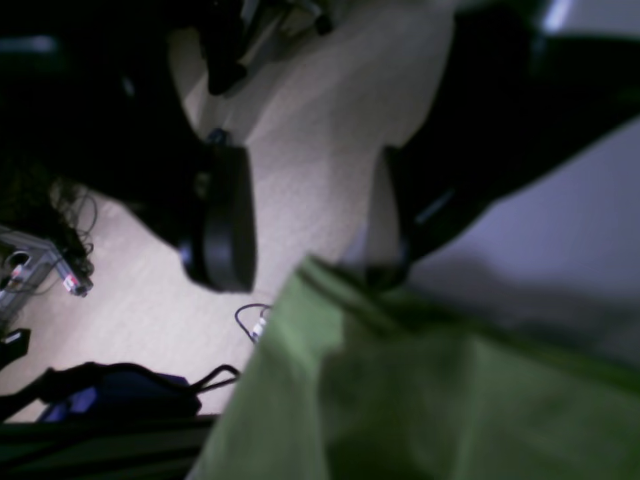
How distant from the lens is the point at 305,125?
1229 mm

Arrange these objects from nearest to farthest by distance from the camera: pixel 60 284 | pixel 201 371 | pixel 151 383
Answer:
pixel 151 383
pixel 201 371
pixel 60 284

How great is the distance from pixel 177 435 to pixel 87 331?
129.8 centimetres

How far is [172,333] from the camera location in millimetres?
1140

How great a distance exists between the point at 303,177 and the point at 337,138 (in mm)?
175

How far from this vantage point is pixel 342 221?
3.353ft

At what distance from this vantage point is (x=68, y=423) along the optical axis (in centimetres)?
24.5

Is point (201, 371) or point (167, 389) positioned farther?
point (201, 371)

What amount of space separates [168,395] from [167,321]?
3.163ft

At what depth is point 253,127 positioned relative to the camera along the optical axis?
1345 mm

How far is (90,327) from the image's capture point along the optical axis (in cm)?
132.2

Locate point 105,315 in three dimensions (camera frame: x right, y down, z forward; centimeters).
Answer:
(-81.8, 28.9, 131.2)

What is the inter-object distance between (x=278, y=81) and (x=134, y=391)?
4.376ft

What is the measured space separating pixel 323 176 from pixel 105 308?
99.0cm

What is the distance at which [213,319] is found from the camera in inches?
43.07

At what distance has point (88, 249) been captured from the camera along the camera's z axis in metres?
1.534

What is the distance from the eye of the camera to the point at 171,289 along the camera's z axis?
4.025 ft

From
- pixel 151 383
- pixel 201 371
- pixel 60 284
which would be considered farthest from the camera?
pixel 60 284

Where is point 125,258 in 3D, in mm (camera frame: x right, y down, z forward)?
(-800, 77, 1403)

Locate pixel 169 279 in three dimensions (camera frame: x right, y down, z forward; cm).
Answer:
(-56.0, 14.7, 125.1)

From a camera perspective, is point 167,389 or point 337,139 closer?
point 167,389

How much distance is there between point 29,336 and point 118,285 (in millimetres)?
497

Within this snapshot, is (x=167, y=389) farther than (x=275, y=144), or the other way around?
(x=275, y=144)
